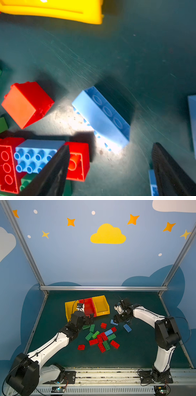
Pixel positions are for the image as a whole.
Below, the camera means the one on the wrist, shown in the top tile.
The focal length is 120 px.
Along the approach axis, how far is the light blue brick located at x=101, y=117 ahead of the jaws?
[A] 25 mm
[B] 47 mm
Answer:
A
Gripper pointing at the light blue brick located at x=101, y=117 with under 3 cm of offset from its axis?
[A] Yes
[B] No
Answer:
A
